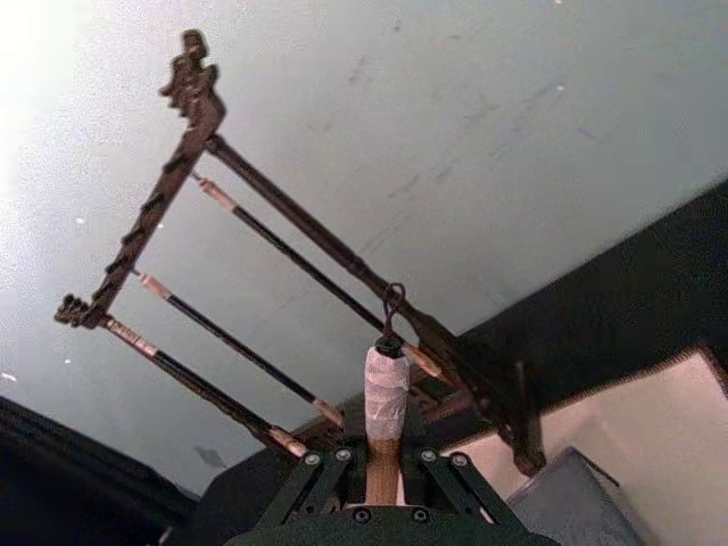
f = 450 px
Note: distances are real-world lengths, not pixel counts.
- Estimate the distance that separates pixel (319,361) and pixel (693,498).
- around 46.6 centimeters
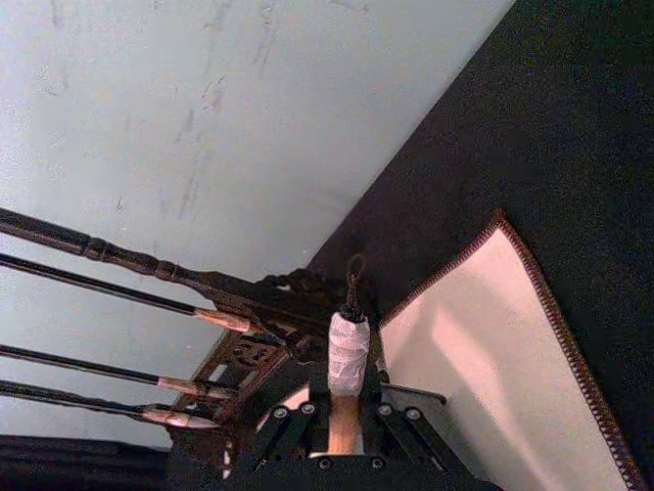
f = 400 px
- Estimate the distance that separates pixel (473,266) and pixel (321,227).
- around 23.6 centimeters
